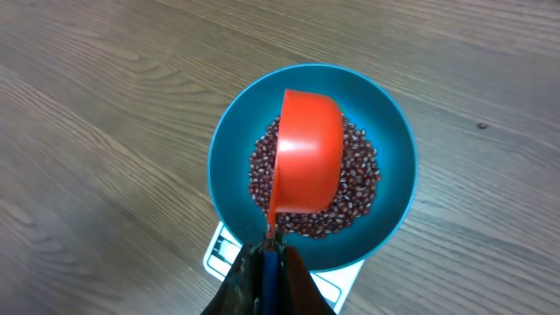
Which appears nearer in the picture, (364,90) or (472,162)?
(364,90)

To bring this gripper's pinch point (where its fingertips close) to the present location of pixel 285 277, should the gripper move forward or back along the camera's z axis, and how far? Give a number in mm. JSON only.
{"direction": "back", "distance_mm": 23}

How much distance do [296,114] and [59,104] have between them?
46.8cm

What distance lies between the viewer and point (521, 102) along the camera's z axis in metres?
0.288

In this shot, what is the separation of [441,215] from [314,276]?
142 millimetres

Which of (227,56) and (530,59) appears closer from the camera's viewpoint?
(530,59)

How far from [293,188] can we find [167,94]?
0.330 metres

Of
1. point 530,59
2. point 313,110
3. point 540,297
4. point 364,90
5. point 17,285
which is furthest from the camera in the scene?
point 17,285

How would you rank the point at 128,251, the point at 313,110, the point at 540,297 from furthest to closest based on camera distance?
1. the point at 128,251
2. the point at 540,297
3. the point at 313,110

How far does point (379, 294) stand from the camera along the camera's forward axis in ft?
0.938

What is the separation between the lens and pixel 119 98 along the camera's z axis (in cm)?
40.9

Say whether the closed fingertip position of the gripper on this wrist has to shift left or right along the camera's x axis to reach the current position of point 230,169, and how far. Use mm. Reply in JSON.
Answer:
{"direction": "left", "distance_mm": 45}

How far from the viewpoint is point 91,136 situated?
40.8 cm

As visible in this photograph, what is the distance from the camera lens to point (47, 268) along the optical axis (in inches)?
15.11

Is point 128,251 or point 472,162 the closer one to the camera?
point 472,162

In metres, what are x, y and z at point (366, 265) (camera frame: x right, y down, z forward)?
(0.092, 0.114, 0.294)

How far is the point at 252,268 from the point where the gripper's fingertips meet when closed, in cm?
2.3

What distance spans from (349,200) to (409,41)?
8.09 inches

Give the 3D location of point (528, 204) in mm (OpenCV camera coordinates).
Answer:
(242, 46, 270)

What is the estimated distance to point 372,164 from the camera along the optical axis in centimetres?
26.4

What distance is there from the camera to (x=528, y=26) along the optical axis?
0.985 ft

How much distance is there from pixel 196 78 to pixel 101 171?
0.185 meters

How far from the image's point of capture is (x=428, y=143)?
11.87 inches

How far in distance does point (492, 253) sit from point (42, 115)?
618 mm

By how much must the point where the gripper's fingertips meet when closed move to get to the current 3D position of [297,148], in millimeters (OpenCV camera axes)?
(8, -38, 23)

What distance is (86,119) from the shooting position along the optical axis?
1.367 ft

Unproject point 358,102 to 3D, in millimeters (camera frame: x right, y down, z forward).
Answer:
(73, -48, 257)
